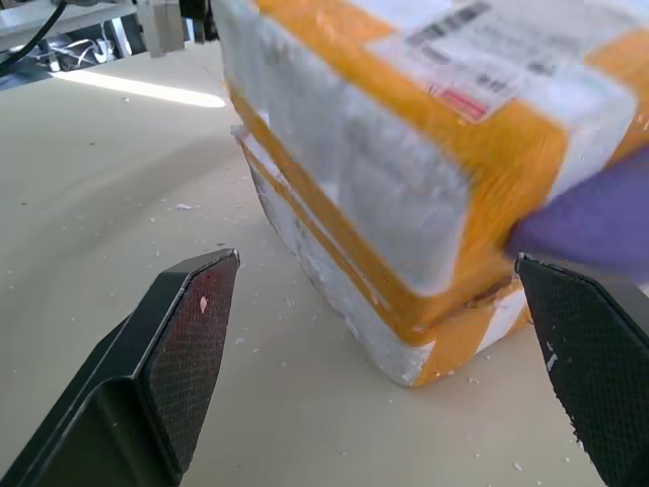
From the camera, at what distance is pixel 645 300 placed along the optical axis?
6.9 cm

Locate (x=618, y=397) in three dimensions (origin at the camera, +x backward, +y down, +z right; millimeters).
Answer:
(-66, 26, 50)

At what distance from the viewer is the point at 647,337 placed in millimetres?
62

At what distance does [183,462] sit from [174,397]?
12mm

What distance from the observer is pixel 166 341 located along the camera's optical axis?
64 millimetres

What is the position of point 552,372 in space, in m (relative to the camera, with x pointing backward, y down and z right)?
(-0.085, 0.028, 0.050)

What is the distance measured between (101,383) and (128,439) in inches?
0.44

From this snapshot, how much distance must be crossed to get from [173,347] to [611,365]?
0.074 metres

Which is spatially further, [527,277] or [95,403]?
[527,277]

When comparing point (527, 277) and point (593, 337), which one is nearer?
point (593, 337)

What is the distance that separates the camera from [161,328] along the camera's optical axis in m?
0.066

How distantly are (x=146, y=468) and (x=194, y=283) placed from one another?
0.032 m

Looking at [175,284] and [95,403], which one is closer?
[95,403]

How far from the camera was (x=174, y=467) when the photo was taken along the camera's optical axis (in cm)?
6.7

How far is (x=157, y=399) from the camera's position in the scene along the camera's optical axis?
6.1 centimetres

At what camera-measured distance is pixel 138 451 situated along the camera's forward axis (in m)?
0.062

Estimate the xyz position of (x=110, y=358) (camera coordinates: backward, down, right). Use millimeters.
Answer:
(-60, 18, -32)

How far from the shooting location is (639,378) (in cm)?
6.2

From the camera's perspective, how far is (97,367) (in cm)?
5.9
